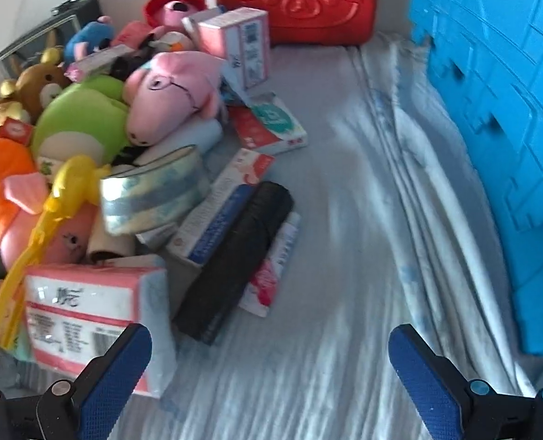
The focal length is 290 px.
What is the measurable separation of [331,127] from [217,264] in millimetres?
221

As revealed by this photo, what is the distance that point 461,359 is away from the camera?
17.9cm

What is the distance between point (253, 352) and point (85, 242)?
18.4cm

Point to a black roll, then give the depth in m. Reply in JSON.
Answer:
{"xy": [239, 259], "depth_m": 0.220}

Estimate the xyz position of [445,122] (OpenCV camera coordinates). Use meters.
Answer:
(0.254, -0.149, 0.354)

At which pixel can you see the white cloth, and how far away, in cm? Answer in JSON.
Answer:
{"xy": [323, 390], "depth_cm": 18.4}

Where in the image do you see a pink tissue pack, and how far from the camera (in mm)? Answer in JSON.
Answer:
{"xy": [89, 306], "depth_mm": 152}

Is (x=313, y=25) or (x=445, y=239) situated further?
(x=313, y=25)

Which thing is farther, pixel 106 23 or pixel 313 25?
pixel 313 25

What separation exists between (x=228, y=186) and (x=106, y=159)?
0.409 ft

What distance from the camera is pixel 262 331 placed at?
0.696ft

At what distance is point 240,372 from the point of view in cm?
19.5

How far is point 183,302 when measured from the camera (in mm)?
202

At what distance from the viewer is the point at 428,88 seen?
0.41 meters

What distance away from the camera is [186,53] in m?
0.25

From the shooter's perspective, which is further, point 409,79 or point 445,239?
point 409,79

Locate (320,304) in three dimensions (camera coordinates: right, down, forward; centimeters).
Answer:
(3.9, 6.7, 22.0)

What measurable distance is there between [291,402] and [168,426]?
3.85 inches

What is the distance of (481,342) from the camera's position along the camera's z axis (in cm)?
18.0

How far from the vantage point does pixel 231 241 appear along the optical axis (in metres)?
0.23
